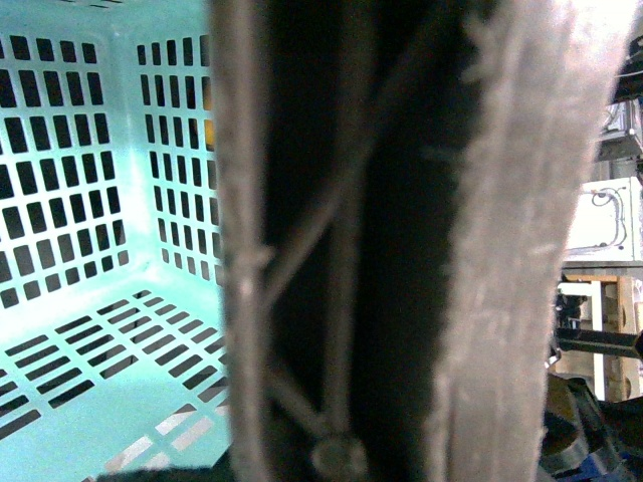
the spot at pixel (79, 164) or the spot at pixel (42, 15) nearer camera	The spot at pixel (42, 15).
the spot at pixel (165, 364) or the spot at pixel (165, 260) nearer camera	The spot at pixel (165, 364).
the spot at pixel (46, 229) distance from lens	28.0 centimeters.
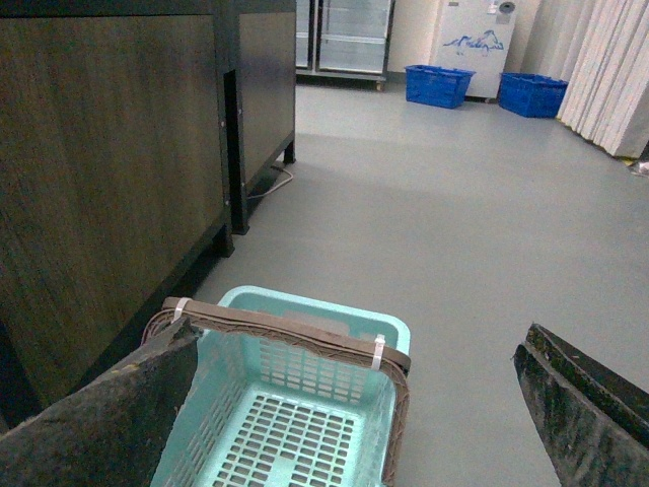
the spot at pixel (49, 424) or the spot at pixel (183, 145) nearer camera	The spot at pixel (49, 424).
the spot at pixel (561, 330) or the spot at pixel (83, 302) nearer camera	The spot at pixel (83, 302).
the spot at pixel (84, 327) distance from lens	53.0 centimeters.
